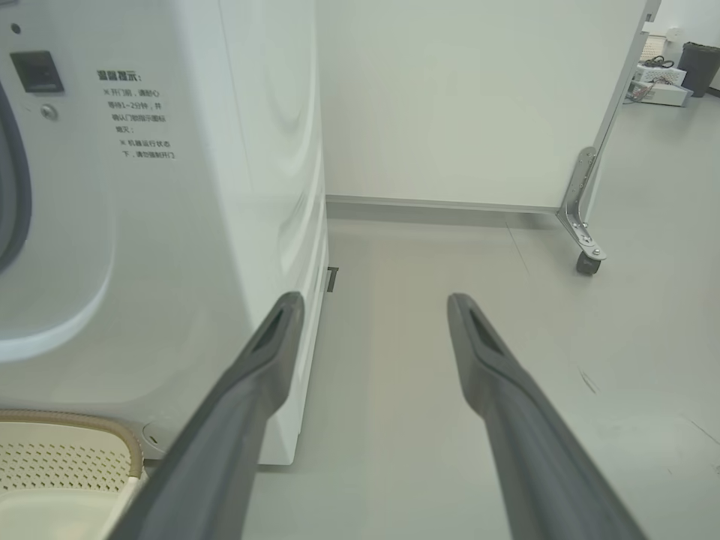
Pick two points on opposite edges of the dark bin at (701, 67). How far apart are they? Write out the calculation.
Physical span: about 22.2 cm
Opposite edges: (681, 55), (714, 75)
Span in pixels = sqrt((714 - 681)^2 + (75 - 55)^2) = 39 px
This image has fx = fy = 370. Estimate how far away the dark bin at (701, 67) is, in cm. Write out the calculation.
Depth = focal length * physical span / span in pixels = 370 * 22.2 / 39 = 210.6 cm
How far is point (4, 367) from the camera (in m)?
0.313
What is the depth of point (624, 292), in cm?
72.7
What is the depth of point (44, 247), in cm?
25.1
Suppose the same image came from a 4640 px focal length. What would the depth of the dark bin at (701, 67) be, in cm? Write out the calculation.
Depth = focal length * physical span / span in pixels = 4640 * 22.2 / 39 = 2641.2 cm
